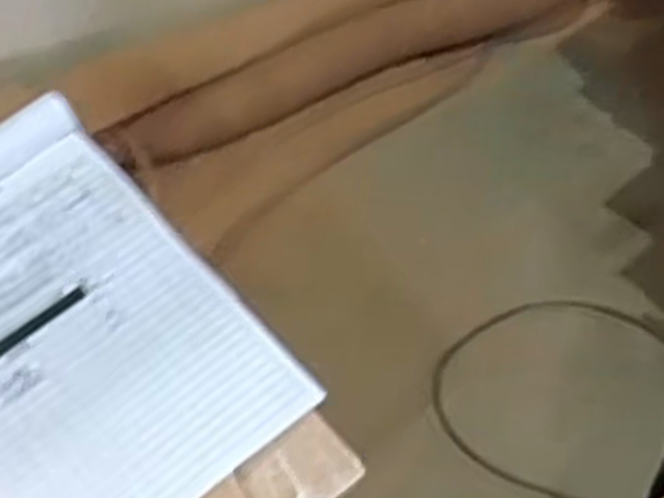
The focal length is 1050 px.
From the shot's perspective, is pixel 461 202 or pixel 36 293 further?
pixel 461 202

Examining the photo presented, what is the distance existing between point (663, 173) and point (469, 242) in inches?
15.35

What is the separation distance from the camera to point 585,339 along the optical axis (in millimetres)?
1799

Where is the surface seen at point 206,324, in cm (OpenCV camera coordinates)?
(-8.7, 5.2, 71.8)

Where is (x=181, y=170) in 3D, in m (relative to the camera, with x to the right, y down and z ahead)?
(-0.265, -0.139, 1.832)

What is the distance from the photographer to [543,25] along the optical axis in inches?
84.71

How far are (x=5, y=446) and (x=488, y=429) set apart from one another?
1.126 meters

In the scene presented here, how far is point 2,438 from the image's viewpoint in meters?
0.649

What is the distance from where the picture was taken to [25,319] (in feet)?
2.275

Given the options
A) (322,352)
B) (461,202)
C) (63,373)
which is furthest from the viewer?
(461,202)

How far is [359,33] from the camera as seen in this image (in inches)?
78.13

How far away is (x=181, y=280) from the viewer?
2.404 feet

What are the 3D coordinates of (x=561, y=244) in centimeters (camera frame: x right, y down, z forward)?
(40.4, -0.9, 188.9)

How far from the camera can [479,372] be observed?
5.703ft

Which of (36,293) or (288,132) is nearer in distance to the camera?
(36,293)

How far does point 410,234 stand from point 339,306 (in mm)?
197

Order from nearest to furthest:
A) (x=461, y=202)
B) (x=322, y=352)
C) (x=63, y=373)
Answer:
(x=63, y=373)
(x=322, y=352)
(x=461, y=202)

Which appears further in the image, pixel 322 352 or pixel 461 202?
pixel 461 202

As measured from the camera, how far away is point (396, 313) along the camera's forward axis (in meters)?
1.763

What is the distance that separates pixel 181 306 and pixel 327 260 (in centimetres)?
105.4

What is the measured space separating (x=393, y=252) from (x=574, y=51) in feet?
2.215

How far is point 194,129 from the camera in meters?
1.831

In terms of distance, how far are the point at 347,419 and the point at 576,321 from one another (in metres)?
0.454
